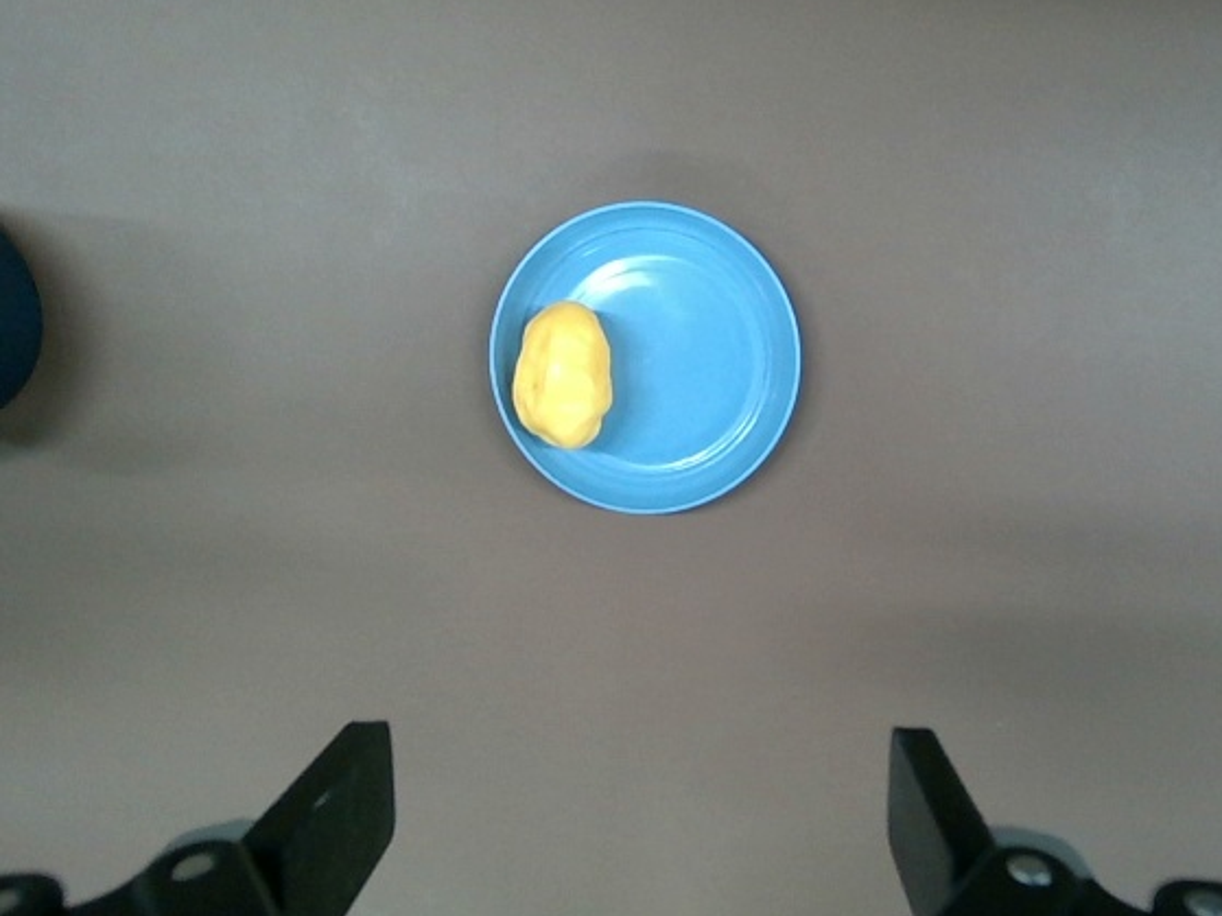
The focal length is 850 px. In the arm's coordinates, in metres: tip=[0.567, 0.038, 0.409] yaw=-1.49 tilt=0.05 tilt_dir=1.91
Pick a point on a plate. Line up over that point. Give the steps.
Plate: pixel (691, 304)
Where the gripper would land: (711, 452)
Offset right in the image ≈ -0.011 m
Offset up in the image ≈ 0.096 m
Image right, in the arm's axes = (cos(yaw), sin(yaw)) = (cos(-1.49), sin(-1.49)) = (0.081, -0.997)
Image up, in the arm's axes = (-sin(yaw), cos(yaw)) = (0.997, 0.081)
Move = offset right × image right + offset up × image up = -0.011 × (0.081, -0.997) + 0.096 × (0.997, 0.081) = (0.095, 0.019) m
Goal = tip + move = (0.567, 0.038) + (0.095, 0.019) = (0.662, 0.057) m
Length of the move = √(0.095² + 0.019²) = 0.097 m
Already lined up (within 0.02 m)? 0.097 ≥ 0.02, so no
